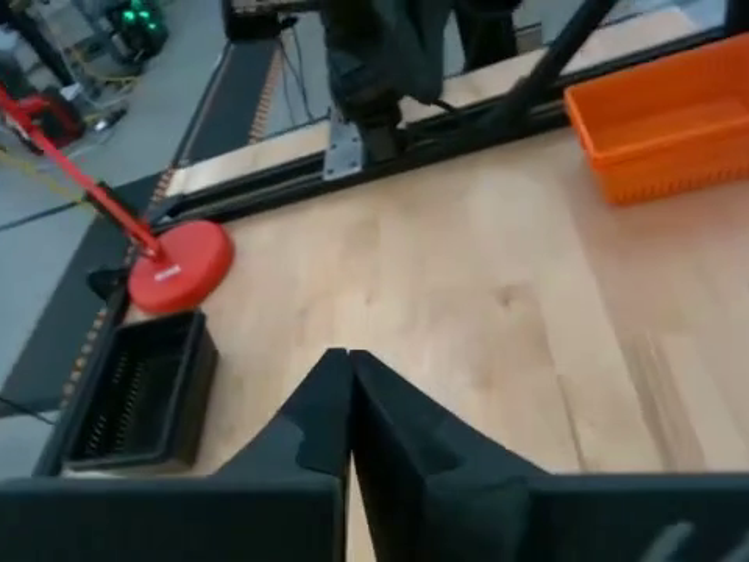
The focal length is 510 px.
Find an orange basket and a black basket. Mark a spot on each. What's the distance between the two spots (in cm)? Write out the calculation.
Orange basket: pixel (702, 99), depth ≈ 44.6 cm
Black basket: pixel (138, 434), depth ≈ 51.1 cm
Offset across the image ≈ 61.4 cm
Depth offset = 51.1 − 44.6 = 6.5 cm
Total distance = √(offset across the image² + depth offset²) = √(61.4² + 6.5²) = 61.7 cm
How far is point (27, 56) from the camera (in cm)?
374.5
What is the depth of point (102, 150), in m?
3.288
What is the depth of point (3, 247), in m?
2.949
